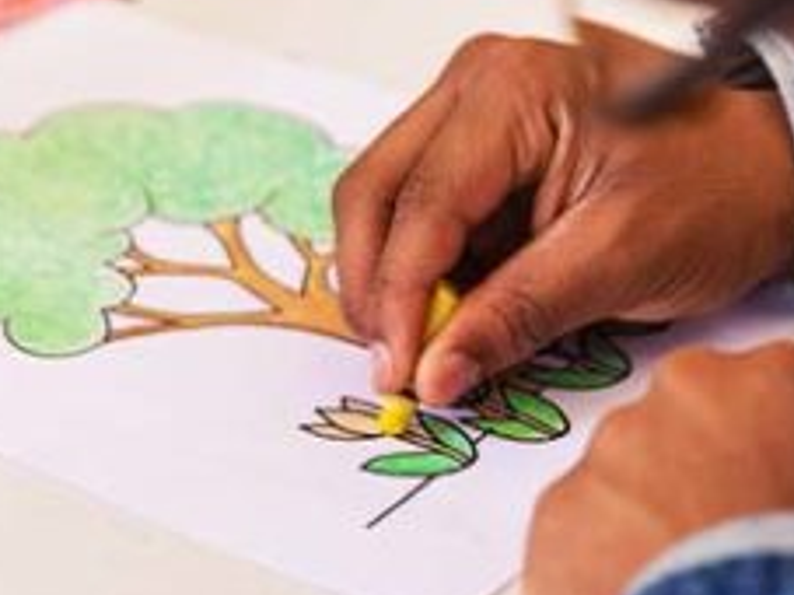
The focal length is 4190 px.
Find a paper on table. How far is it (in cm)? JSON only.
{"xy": [141, 383], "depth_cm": 100.8}
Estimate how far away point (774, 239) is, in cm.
104.6
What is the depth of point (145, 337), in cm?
102.7
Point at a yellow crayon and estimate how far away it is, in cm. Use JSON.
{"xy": [403, 400], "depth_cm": 100.4}
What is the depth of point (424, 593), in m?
0.944
